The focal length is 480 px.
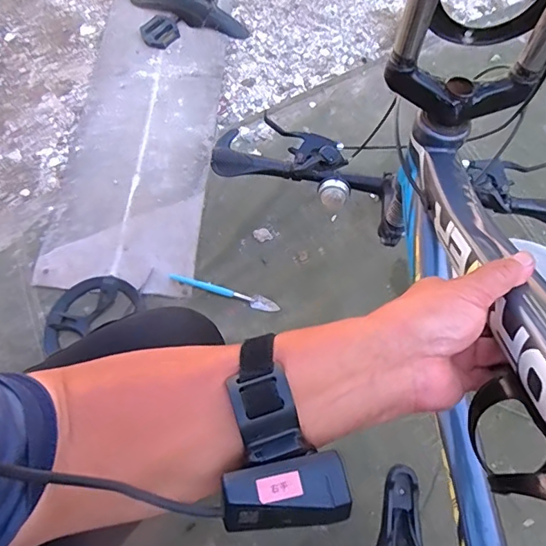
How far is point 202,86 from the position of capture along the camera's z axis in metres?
1.048

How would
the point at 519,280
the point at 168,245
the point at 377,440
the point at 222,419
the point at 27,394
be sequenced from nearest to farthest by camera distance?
the point at 27,394 → the point at 222,419 → the point at 519,280 → the point at 377,440 → the point at 168,245

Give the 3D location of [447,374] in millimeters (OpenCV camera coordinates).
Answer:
(113, 65, 317)

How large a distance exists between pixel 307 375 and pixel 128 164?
31.93 inches

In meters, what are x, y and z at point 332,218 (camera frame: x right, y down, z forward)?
(0.117, -0.108, 0.932)

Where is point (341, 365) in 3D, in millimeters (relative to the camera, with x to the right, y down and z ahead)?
(43, 58, 309)

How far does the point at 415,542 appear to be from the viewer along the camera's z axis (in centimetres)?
61.0

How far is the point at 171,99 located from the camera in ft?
3.418

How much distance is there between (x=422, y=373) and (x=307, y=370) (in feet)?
0.242

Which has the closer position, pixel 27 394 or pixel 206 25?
pixel 27 394

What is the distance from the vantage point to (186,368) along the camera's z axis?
0.307m

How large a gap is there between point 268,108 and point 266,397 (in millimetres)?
860

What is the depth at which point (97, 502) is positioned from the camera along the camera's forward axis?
0.285m

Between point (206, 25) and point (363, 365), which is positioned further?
point (206, 25)

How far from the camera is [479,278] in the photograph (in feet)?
1.065

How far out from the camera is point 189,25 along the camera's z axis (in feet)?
3.563

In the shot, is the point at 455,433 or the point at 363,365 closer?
the point at 363,365

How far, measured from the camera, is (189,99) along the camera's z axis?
1.044 metres

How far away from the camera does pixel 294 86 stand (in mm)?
1042

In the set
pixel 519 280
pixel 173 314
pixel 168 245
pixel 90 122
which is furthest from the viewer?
pixel 90 122

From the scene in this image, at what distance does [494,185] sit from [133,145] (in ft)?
2.314

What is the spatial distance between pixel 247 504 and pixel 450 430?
0.236 meters

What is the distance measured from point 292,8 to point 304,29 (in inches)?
2.72
